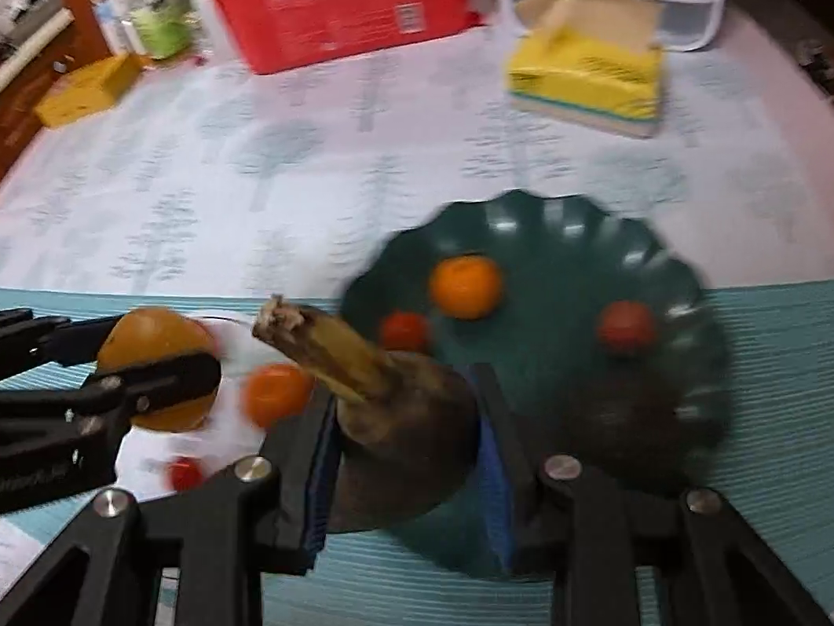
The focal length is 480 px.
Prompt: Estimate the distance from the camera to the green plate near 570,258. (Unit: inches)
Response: 11.7 inches.

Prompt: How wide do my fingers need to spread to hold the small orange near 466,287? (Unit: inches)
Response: Somewhere near 1.7 inches.

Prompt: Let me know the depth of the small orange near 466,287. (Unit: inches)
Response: The camera is 10.7 inches from the small orange near 466,287.

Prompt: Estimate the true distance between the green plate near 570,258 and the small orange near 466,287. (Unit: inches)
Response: Roughly 3.1 inches.

